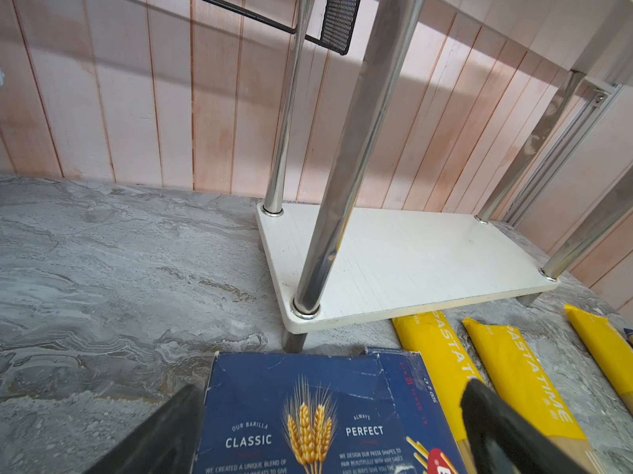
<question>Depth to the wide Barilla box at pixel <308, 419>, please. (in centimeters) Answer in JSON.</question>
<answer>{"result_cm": 17.9}</answer>
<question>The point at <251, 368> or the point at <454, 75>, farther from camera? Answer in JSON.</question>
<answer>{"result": "point at <454, 75>"}</answer>
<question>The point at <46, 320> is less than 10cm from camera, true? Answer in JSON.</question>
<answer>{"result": false}</answer>
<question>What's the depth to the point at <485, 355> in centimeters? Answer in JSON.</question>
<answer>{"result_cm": 32.8}</answer>
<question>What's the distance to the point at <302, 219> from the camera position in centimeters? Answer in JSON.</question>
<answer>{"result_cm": 36.2}</answer>
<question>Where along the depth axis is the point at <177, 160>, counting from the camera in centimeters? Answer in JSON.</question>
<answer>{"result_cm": 46.6}</answer>
